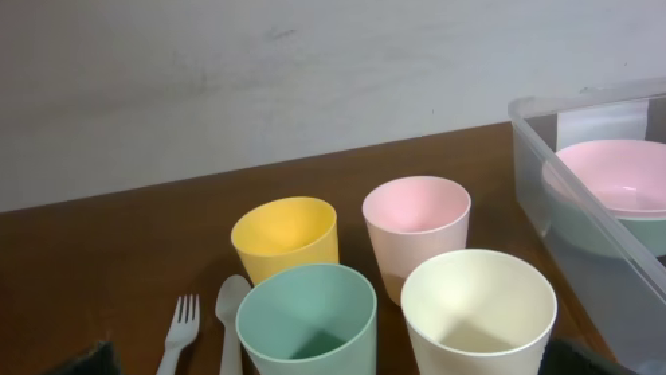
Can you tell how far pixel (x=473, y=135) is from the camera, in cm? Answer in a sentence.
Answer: Pixel (x=473, y=135) lies at roughly 60.0 cm from the camera.
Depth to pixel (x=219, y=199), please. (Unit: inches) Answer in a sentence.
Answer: Looking through the camera, pixel (x=219, y=199) is about 22.2 in away.
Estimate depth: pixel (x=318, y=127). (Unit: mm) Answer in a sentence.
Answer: Pixel (x=318, y=127) lies at roughly 611 mm from the camera.
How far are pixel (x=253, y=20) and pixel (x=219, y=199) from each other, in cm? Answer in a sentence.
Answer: The distance separating pixel (x=253, y=20) and pixel (x=219, y=199) is roughly 22.6 cm.
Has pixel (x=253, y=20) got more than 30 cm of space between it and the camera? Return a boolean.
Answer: True
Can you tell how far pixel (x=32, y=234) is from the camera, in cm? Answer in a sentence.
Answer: The camera sees pixel (x=32, y=234) at a depth of 57.4 cm.
